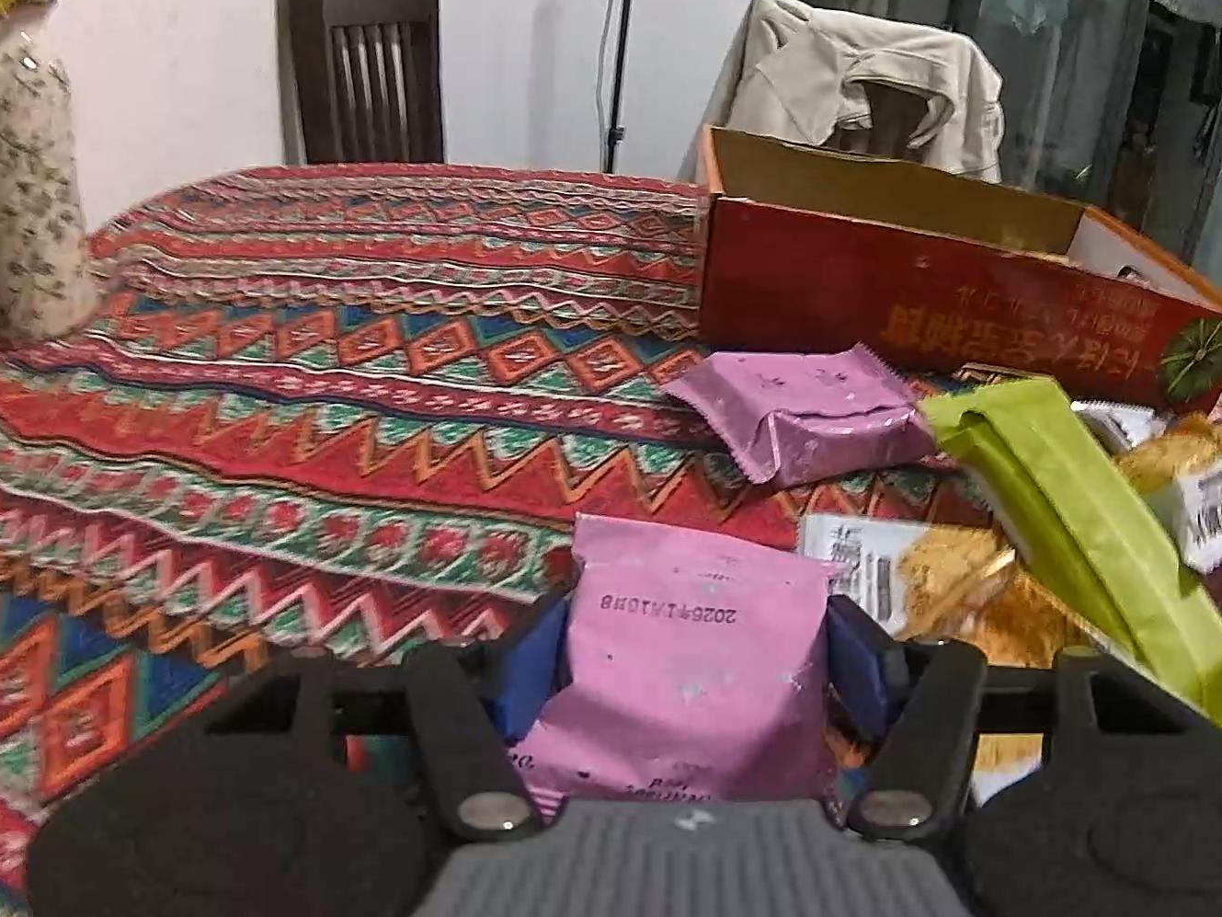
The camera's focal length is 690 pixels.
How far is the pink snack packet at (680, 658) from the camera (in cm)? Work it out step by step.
Real size ≈ 5.1 cm
Opposite edges: (567, 662), (824, 654)
Apparent size = √((824 − 567)² + (662 − 654)²) = 257 px
Distance = focal length × real size / apparent size = 690 × 5.1 / 257 = 13.7 cm
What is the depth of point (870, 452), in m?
0.242
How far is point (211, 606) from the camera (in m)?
0.153
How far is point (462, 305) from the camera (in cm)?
32.4
